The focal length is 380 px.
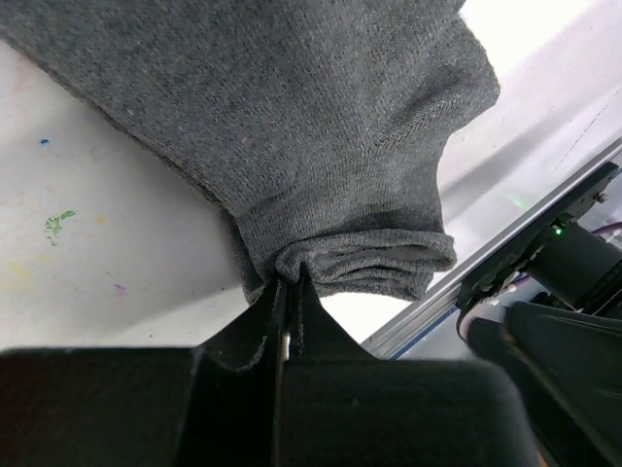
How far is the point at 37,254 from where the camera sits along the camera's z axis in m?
0.089

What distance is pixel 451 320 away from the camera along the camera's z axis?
368mm

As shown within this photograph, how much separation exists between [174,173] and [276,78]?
3.5cm

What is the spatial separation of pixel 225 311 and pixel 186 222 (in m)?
0.053

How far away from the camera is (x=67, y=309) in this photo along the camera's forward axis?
105 mm

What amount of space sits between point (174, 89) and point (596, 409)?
15.9cm

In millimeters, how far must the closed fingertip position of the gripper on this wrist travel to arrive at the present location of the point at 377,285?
35

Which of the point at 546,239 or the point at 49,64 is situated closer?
the point at 49,64

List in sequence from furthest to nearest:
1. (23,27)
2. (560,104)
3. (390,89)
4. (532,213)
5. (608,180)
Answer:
(608,180)
(532,213)
(560,104)
(390,89)
(23,27)

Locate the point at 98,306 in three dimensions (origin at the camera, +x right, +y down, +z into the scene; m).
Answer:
(-0.062, 0.021, 0.111)

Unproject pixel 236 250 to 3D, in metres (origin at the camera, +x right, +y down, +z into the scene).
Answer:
(-0.024, 0.005, 0.126)

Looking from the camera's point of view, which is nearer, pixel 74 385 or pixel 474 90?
pixel 74 385

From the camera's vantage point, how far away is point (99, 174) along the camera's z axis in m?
0.086

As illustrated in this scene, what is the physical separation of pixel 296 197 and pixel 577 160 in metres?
0.296

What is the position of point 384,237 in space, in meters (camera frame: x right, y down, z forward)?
(0.029, 0.001, 0.147)

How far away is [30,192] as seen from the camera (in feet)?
0.261

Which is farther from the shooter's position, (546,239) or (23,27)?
(546,239)

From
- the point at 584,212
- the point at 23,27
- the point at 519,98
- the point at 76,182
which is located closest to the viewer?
the point at 23,27

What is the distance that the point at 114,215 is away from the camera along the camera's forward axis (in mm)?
95

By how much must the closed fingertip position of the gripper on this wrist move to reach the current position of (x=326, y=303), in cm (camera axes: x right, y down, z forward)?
(1.4, 1.7, 4.8)

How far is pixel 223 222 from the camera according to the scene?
0.388 feet

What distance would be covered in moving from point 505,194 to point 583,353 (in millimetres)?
147

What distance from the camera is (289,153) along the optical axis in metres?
0.106

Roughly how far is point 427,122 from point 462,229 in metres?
0.144

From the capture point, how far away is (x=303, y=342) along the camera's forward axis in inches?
3.18

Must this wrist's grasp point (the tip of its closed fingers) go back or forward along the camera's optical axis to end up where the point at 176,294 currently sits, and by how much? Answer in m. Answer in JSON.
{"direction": "back", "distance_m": 0.023}

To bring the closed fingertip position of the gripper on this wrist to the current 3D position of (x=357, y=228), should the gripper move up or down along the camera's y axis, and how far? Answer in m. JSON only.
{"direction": "up", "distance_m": 0.021}
